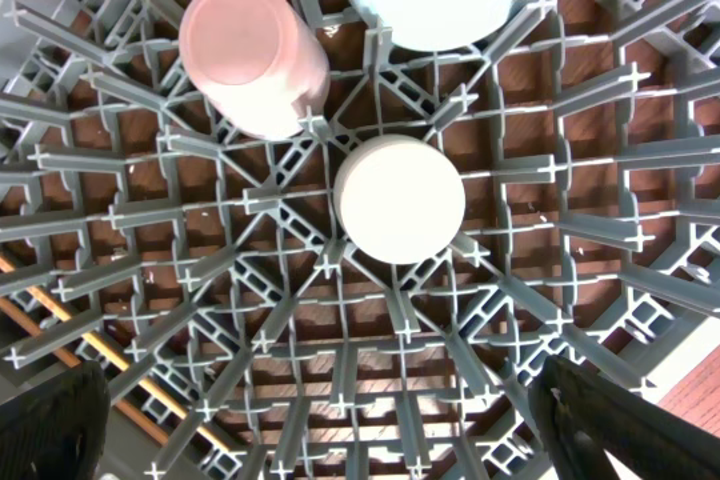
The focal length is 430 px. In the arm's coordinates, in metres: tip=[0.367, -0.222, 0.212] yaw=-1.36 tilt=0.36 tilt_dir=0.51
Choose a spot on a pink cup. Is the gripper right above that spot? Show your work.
Pink cup: pixel (256, 64)
Spot straight below the gripper: (348, 263)
Offset right in the picture ≈ -0.038 m
Offset up in the picture ≈ 0.104 m
Picture right, in the arm's axes = (cos(yaw), sin(yaw)) = (cos(-1.36), sin(-1.36)) = (0.209, -0.978)
Picture up, in the arm's axes = (-sin(yaw), cos(yaw)) = (0.978, 0.209)
Move = offset right * picture right + offset up * picture up = -0.038 * (0.209, -0.978) + 0.104 * (0.978, 0.209) = (0.094, 0.059) m
New position = tip + move = (0.367, -0.222) + (0.094, 0.059) = (0.461, -0.163) m
Distance to move = sqrt(0.094^2 + 0.059^2) = 0.111 m
Lined up (within 0.02 m)? 0.111 >= 0.02, so no
